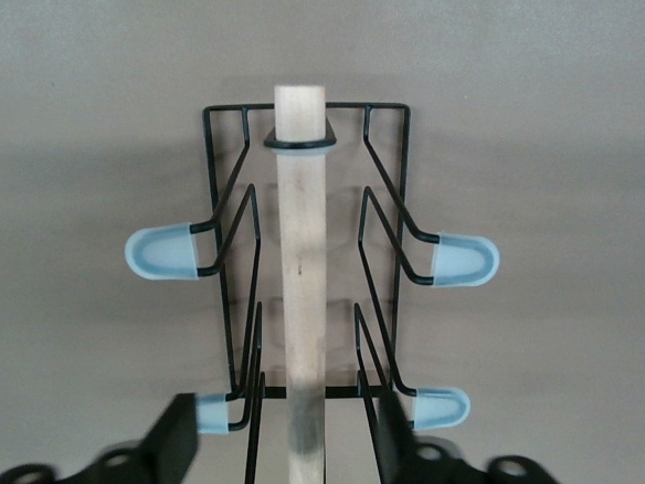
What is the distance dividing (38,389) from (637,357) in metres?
0.503

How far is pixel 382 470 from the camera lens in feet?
0.458

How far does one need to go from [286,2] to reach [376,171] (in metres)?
0.118

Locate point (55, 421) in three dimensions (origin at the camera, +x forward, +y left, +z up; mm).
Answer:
(366, 235, -158)

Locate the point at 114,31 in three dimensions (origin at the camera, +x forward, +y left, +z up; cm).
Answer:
(25.8, 12.7, 12.8)

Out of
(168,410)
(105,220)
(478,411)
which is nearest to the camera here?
(168,410)

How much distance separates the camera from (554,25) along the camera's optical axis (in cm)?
26.3

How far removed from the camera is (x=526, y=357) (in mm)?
352

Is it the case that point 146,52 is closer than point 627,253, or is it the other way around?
point 146,52

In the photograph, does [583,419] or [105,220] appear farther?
[583,419]

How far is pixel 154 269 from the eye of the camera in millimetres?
148

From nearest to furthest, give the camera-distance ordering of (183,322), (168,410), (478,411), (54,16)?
(168,410)
(54,16)
(183,322)
(478,411)

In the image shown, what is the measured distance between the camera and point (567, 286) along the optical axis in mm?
329

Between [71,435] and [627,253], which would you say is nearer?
[627,253]

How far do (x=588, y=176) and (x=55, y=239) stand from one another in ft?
1.249

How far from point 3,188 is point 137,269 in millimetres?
219

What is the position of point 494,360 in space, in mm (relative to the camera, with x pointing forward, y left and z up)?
(353, -142, -98)

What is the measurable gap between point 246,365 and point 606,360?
0.971 feet

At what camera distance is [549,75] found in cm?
27.4

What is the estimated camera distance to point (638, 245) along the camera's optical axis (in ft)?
1.043

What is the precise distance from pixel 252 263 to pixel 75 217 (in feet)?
0.425

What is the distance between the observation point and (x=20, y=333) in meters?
0.334

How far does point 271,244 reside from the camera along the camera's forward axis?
31.1cm
